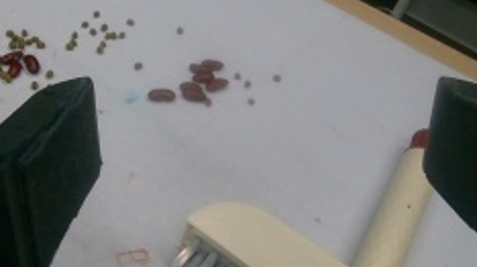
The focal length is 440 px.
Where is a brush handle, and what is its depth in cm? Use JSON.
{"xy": [380, 257], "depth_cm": 22.6}
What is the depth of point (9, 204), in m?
0.063
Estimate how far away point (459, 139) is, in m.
0.086
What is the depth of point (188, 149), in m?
0.255
